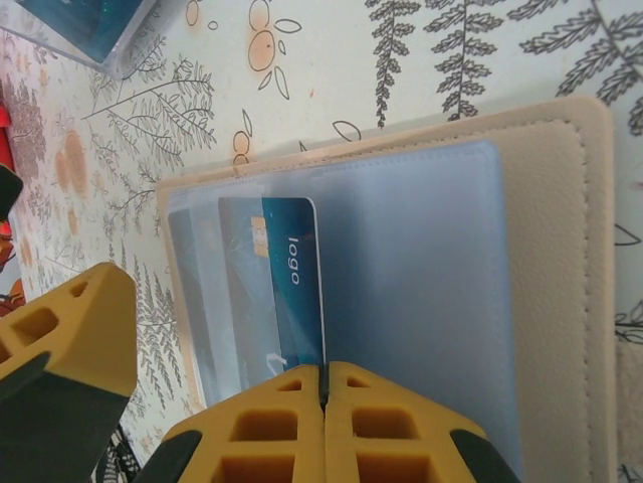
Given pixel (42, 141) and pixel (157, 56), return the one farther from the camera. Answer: pixel (42, 141)
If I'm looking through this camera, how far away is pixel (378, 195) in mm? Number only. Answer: 92
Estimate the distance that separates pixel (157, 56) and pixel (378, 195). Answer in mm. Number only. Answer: 126
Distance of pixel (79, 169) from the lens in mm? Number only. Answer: 266
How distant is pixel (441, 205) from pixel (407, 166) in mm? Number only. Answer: 12
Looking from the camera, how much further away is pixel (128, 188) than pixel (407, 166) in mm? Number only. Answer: 125
